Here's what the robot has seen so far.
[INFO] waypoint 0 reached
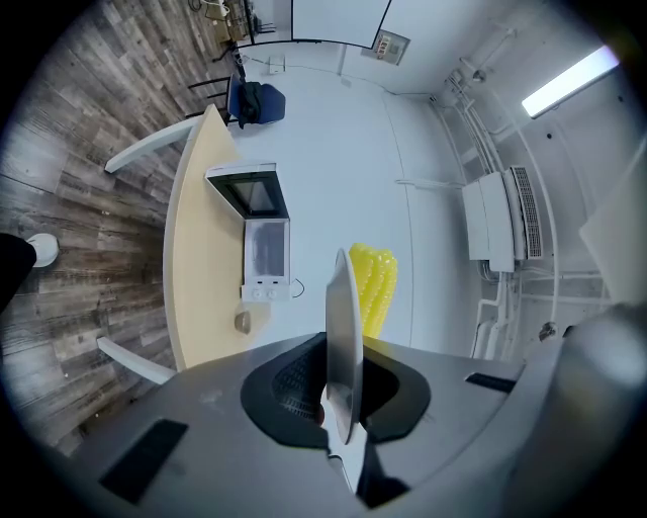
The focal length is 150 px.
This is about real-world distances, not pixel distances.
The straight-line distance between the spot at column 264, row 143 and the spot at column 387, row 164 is 1.3 m.
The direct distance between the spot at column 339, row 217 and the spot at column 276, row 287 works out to 0.9 m.
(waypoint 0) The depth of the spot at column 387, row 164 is 1.4 m.
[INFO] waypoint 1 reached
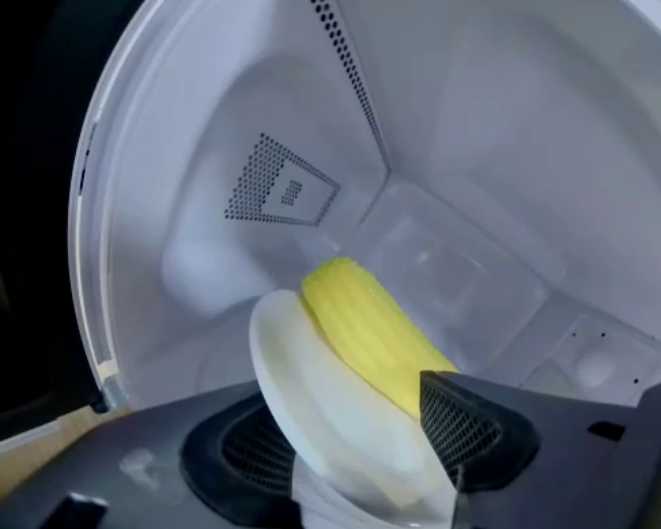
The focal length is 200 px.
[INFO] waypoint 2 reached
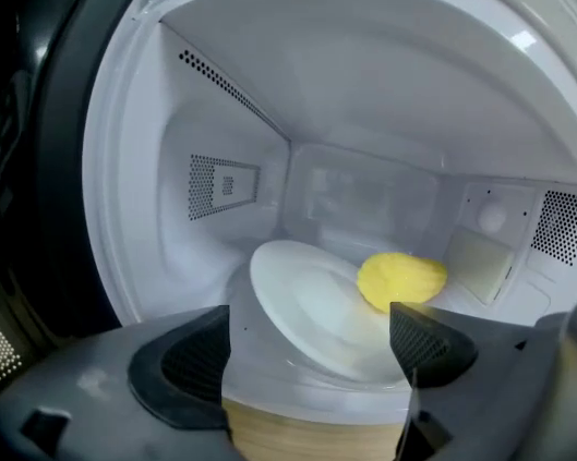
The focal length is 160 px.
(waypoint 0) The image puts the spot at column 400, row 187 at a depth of 1.4 m.
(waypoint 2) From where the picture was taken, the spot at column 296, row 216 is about 0.3 m away.
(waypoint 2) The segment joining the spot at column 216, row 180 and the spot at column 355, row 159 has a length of 0.2 m.
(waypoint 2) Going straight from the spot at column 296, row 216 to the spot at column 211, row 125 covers 0.2 m.
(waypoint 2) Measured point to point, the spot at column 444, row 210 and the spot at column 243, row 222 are 0.3 m apart.
